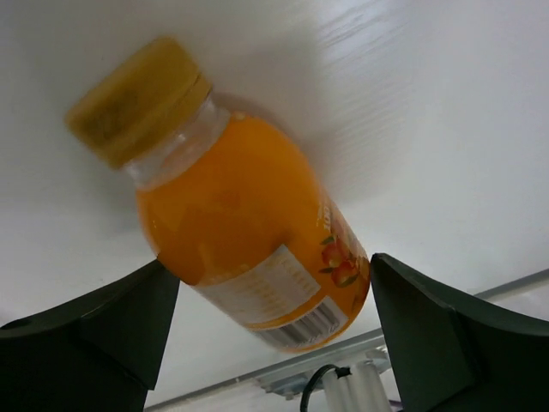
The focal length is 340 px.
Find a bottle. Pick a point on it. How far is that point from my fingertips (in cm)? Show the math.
Where the fingertips would meet: pixel (274, 259), depth ≈ 14.9 cm
Bottle: pixel (241, 221), depth ≈ 9.7 cm
Ahead = object depth − fingertip depth = 9.7 − 14.9 = -5.2 cm
Right of the fingertips ≈ -0.9 cm
Down from the fingertips ≈ -1.8 cm
Distance = √(ahead² + right² + down²) = √((-5.2)² + (-0.9)² + (-1.8)²) = 5.6 cm
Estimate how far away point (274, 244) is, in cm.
10.3
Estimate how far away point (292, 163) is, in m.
0.108
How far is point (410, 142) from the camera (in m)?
0.157
